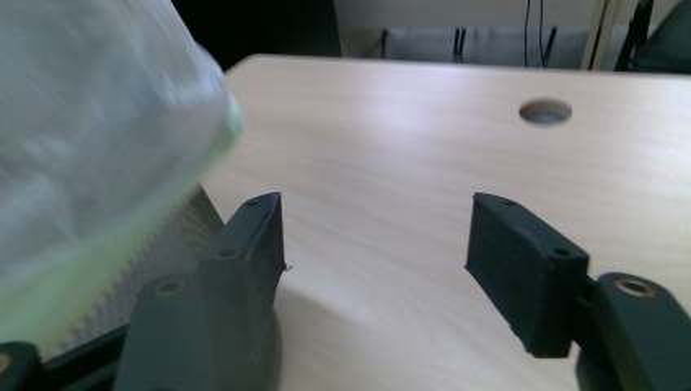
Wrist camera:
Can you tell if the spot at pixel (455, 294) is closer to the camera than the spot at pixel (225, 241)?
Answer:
no
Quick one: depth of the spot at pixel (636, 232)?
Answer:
25.0 cm
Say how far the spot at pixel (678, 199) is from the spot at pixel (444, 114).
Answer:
21.8 cm
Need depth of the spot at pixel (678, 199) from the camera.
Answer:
26.0 cm
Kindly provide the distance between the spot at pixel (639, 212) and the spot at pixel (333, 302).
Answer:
23.8 cm
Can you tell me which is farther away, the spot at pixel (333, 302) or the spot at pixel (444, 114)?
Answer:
the spot at pixel (444, 114)
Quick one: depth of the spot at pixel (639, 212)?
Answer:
26.0 cm
